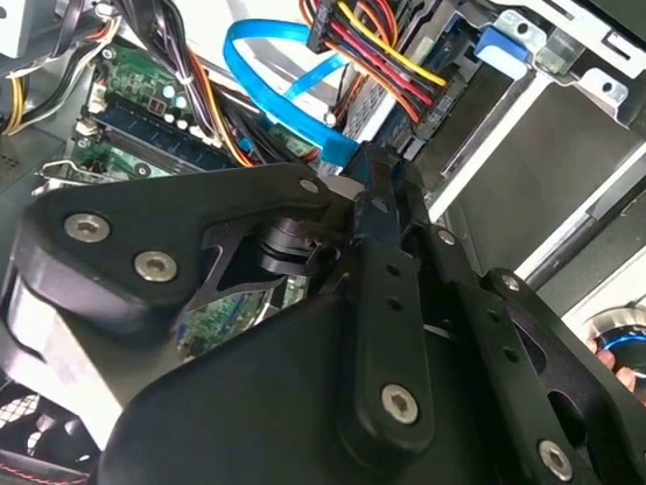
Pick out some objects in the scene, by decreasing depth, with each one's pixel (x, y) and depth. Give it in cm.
- green circuit board: [206, 328]; 42.4 cm
- green circuit board: [100, 157]; 33.1 cm
- green circuit board: [132, 75]; 29.9 cm
- black RAM module: [126, 124]; 29.5 cm
- black cable bundle: [82, 51]; 28.5 cm
- green circuit board: [296, 146]; 28.5 cm
- black cable bundle: [269, 150]; 26.3 cm
- metal drive bay bracket: [478, 147]; 16.9 cm

